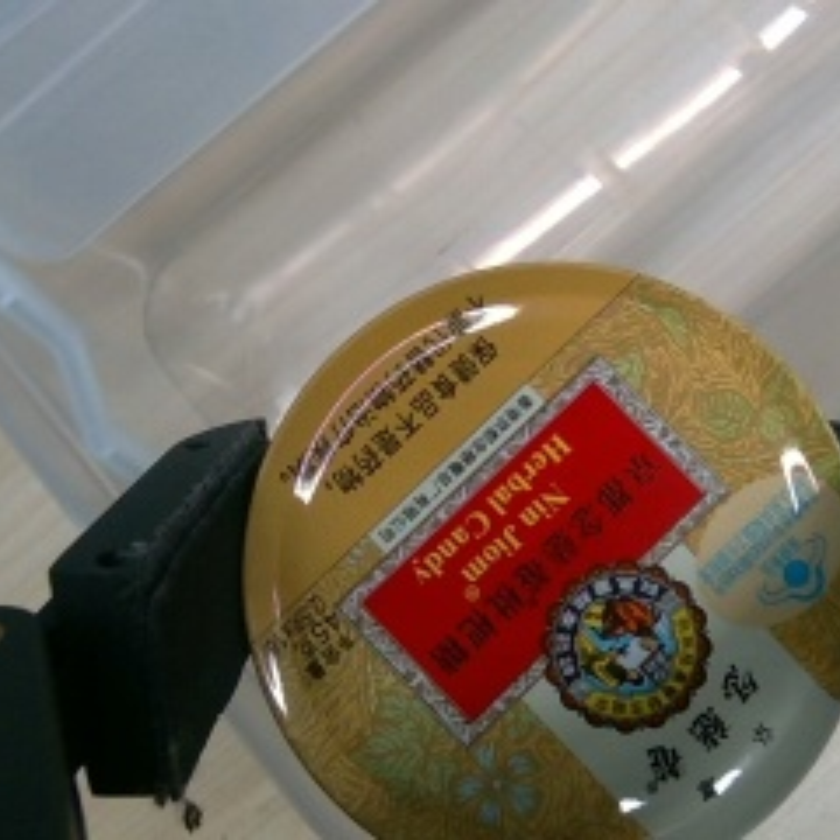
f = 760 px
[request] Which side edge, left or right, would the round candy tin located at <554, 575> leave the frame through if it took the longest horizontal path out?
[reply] Left.
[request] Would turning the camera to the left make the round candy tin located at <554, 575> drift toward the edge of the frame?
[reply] Yes.
